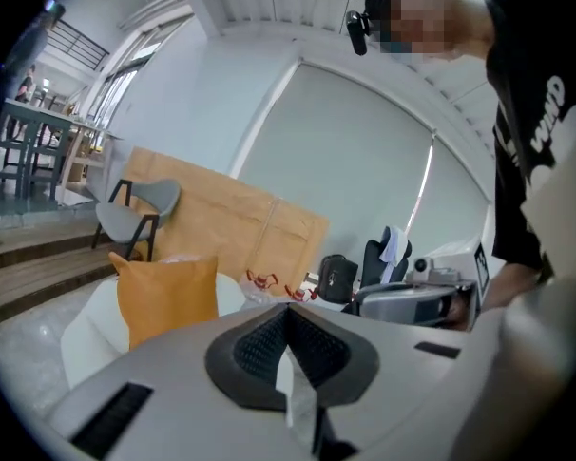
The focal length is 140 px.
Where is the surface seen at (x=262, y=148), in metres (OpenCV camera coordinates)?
(-0.219, -0.720, 1.148)

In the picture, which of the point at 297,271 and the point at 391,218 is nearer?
the point at 297,271

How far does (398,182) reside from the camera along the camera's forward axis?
1186mm

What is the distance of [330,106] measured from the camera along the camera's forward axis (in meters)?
1.09

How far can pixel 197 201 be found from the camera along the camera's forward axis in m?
0.98

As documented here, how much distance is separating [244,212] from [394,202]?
54.69 inches

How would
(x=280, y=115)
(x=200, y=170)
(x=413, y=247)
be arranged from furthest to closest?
(x=413, y=247)
(x=280, y=115)
(x=200, y=170)

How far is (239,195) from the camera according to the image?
0.98 m

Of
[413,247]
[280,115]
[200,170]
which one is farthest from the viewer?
[413,247]

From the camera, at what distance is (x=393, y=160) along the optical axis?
3.793ft

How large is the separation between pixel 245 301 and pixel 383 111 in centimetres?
205.8

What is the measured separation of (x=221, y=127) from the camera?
96.1 cm

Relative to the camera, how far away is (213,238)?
1.01 meters

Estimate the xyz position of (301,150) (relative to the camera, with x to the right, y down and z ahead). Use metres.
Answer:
(0.122, -0.698, 1.154)

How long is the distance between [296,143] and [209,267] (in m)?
1.18

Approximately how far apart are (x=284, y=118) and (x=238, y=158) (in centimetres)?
57.9

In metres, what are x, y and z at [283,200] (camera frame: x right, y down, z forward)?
(-0.030, -0.217, 1.005)

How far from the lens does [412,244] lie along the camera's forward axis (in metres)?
1.26

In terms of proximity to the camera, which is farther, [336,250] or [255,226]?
[336,250]

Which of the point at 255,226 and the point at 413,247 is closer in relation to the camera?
the point at 255,226

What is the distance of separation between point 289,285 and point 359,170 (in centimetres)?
117.1

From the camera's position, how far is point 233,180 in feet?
3.21

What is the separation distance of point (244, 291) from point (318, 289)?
69.0cm
